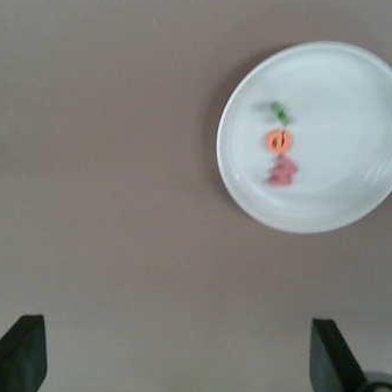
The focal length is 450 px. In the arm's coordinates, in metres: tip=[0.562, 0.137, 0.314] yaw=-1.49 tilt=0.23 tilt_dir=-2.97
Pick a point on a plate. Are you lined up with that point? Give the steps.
Plate: at (361, 140)
Going straight down, the gripper lands at: (191, 118)
Gap right in the picture ≈ 0.177 m
Gap up in the picture ≈ -0.024 m
Picture right, in the arm's axes = (cos(yaw), sin(yaw)) = (cos(-1.49), sin(-1.49)) = (0.081, -0.997)
Picture up, in the arm's axes = (-sin(yaw), cos(yaw)) = (0.997, 0.081)
Move = gap right · picture right + gap up · picture up = 0.177 · (0.081, -0.997) + (-0.024) · (0.997, 0.081) = (-0.010, -0.178) m
New position = tip + move = (0.562, 0.137) + (-0.010, -0.178) = (0.552, -0.041) m
Length of the move = √((-0.010)² + (-0.178)²) = 0.178 m
Lined up (within 0.02 m)? 0.178 ≥ 0.02, so no
